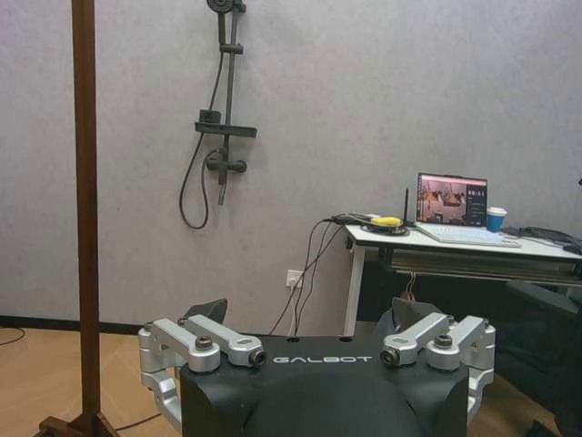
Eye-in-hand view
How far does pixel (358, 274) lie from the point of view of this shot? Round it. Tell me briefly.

It's about 5 ft away.

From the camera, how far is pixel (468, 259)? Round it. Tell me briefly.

Looks like 5 ft.

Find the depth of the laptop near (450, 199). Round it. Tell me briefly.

5 ft or so.

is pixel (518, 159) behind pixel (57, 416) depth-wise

yes

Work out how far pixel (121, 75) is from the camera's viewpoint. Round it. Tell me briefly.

Approximately 6 ft.

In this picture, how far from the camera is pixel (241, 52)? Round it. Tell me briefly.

5 ft or so.

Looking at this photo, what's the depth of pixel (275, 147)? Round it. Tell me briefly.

It's roughly 6 ft from the lens.

